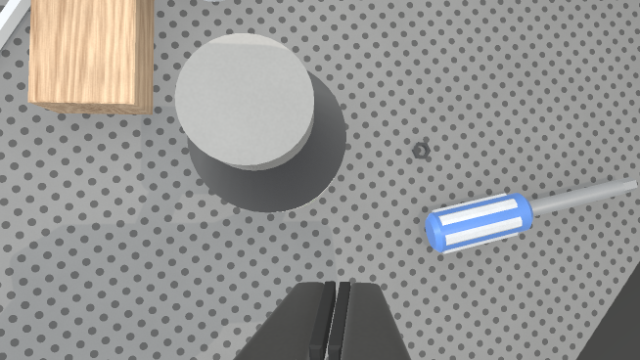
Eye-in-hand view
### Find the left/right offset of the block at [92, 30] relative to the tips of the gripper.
13.7 cm left.

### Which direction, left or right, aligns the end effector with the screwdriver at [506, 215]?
Right.

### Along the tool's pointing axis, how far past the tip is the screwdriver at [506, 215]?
Roughly 13.7 cm.

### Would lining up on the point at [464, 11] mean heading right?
Yes.

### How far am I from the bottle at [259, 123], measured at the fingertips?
Roughly 4.2 cm.

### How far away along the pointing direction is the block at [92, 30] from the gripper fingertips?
Roughly 13.6 cm.

